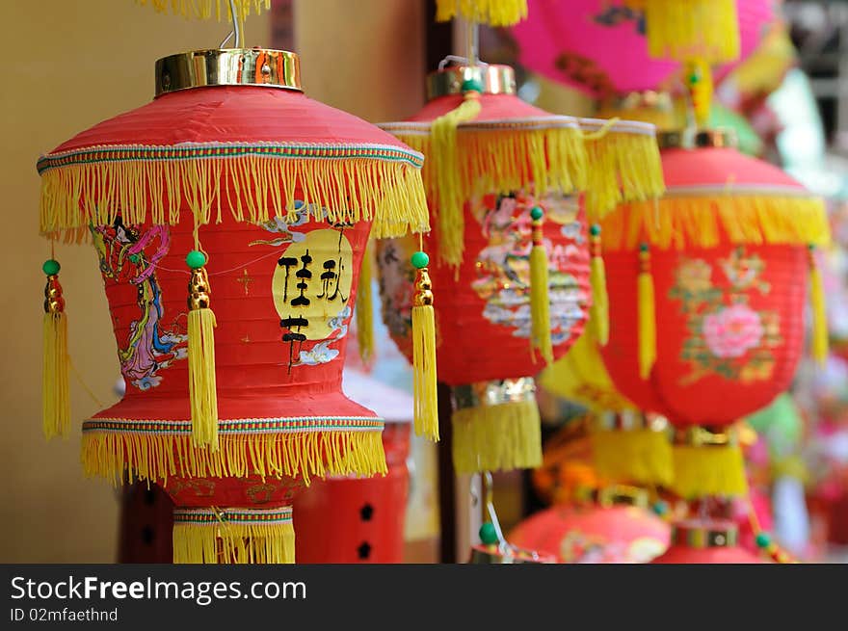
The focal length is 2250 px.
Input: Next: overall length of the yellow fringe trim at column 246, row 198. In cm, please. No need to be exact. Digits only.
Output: 24
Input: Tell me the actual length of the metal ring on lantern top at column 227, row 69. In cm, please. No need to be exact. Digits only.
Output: 9
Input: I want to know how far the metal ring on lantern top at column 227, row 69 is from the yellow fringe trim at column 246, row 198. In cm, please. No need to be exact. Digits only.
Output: 11
